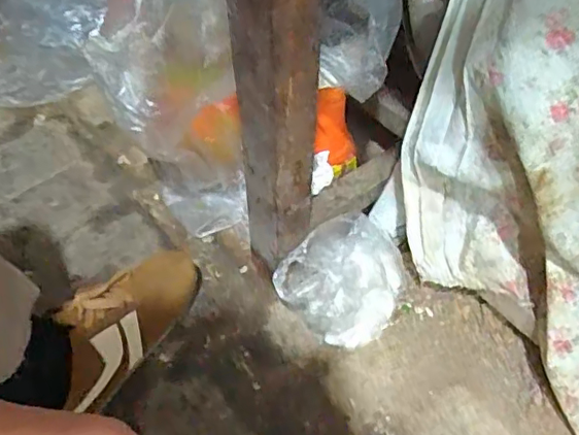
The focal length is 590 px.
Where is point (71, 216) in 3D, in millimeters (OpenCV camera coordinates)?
(-309, -1, 836)

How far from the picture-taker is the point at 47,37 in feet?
3.259

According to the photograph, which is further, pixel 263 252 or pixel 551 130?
pixel 263 252

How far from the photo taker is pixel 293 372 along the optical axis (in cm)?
68.3

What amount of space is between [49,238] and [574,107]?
0.666 meters

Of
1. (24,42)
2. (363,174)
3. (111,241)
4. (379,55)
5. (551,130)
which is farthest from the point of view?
(24,42)

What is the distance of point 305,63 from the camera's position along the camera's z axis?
46.5cm

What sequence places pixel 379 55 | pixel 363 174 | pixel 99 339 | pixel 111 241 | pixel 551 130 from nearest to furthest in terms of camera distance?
1. pixel 551 130
2. pixel 379 55
3. pixel 99 339
4. pixel 363 174
5. pixel 111 241

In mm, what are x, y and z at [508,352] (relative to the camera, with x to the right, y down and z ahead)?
(252, 155, 679)

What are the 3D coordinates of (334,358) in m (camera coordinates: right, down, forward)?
(0.052, 0.163, 0.682)

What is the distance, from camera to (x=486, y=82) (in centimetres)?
45.9

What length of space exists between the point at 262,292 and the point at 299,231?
135 millimetres

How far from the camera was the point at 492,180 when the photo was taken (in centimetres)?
54.1

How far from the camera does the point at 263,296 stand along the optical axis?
2.415 feet

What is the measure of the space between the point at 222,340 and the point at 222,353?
0.015m

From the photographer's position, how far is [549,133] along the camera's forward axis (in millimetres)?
452

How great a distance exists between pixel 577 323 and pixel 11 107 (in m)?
0.857

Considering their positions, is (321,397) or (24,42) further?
(24,42)

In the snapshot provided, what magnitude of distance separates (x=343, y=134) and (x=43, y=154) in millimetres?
474

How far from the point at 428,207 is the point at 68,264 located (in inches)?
18.49

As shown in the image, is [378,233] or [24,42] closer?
[378,233]

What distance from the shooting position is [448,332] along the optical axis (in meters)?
0.712

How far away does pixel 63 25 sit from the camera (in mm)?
997
